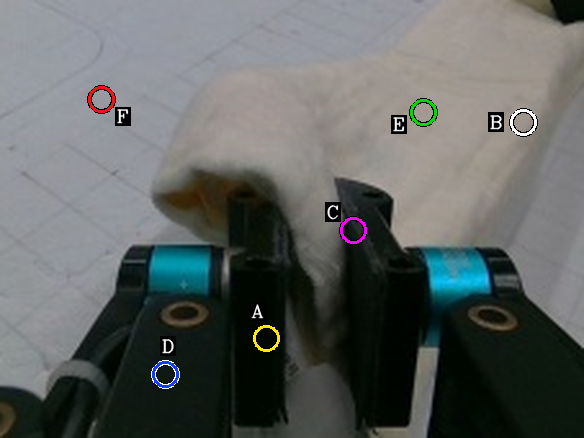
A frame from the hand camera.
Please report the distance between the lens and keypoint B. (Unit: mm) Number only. 215
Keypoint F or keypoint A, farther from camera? keypoint F
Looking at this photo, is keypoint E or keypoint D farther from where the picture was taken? keypoint E
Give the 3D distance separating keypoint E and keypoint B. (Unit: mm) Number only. 39
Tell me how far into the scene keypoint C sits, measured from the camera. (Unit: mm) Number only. 97
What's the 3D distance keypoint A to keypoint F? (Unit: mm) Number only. 170
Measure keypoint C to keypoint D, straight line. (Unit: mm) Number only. 47
